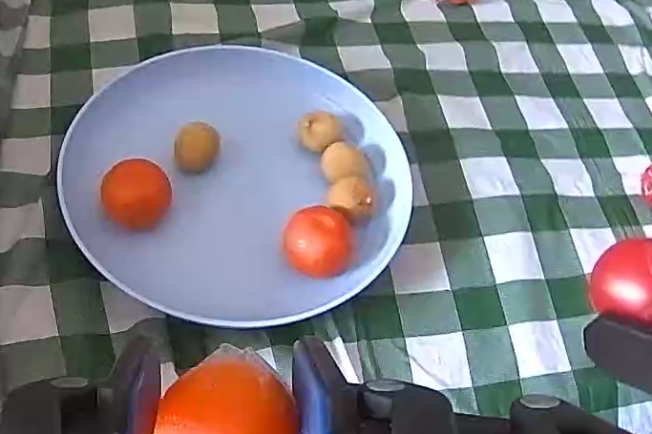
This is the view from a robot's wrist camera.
Is the blue plate at pixel (210, 265) less likely than the small orange fruit at pixel (136, 187) to fit entirely within the robot hand? yes
With x growing to the right, is centre_x minus the small orange fruit at pixel (136, 187)'s x less than zero? no
If both were moved onto an empty tray, which would take up more of its surface, the blue plate at pixel (210, 265) or the small orange fruit at pixel (136, 187)? the blue plate
